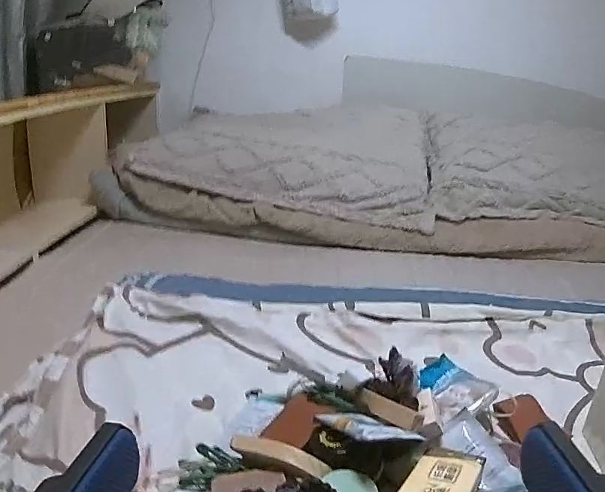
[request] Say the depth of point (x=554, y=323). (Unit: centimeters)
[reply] About 59.6 cm
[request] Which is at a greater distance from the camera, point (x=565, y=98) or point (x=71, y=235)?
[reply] Point (x=565, y=98)
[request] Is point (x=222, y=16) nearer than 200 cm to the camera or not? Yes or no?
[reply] Yes
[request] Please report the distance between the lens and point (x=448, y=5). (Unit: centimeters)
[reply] About 115.5 cm
